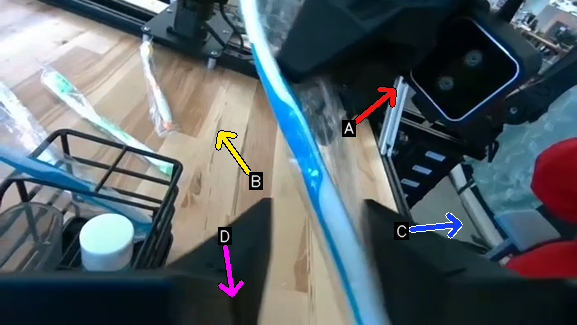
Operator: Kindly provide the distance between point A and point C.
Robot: ~181.3 centimetres
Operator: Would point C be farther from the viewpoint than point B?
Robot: Yes
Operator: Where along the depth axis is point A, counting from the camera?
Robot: ~50.9 centimetres
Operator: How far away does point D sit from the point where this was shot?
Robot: ~5.9 centimetres
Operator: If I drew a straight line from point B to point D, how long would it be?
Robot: ~34.1 centimetres
